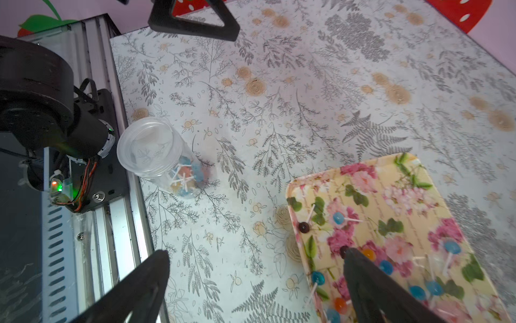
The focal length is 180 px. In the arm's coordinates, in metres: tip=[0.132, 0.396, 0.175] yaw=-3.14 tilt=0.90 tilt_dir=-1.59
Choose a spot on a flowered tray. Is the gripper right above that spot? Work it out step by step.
Flowered tray: at (382, 192)
Where the gripper would land: (253, 254)
Offset right in the image ~ 0.191 m
Offset up in the image ~ 0.078 m
Image right, in the arm's axes = (cos(yaw), sin(yaw)) = (cos(-3.14), sin(-3.14)) = (-1.000, -0.002)
Image up, in the arm's axes = (-sin(yaw), cos(yaw)) = (0.002, -1.000)
Move = offset right * image right + offset up * image up = 0.191 * (-1.000, -0.002) + 0.078 * (0.002, -1.000) = (-0.191, -0.078) m
New position = tip + move = (0.132, 0.396) + (-0.191, -0.078) = (-0.059, 0.318) m
Length of the move = sqrt((-0.191)**2 + (-0.078)**2) = 0.206 m
Lined up (within 0.02 m)? 0.206 >= 0.02, so no
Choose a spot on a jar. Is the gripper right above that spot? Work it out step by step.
Jar: at (154, 154)
Where the gripper would land: (253, 254)
Offset right in the image ~ -0.093 m
Offset up in the image ~ 0.079 m
Image right, in the arm's axes = (cos(yaw), sin(yaw)) = (cos(-3.14), sin(-3.14)) = (-1.000, -0.002)
Image up, in the arm's axes = (-sin(yaw), cos(yaw)) = (0.002, -1.000)
Move = offset right * image right + offset up * image up = -0.093 * (-1.000, -0.002) + 0.079 * (0.002, -1.000) = (0.093, -0.079) m
New position = tip + move = (0.132, 0.396) + (0.093, -0.079) = (0.225, 0.317) m
Length of the move = sqrt(0.093**2 + (-0.079)**2) = 0.122 m
Lined up (within 0.02 m)? 0.122 >= 0.02, so no
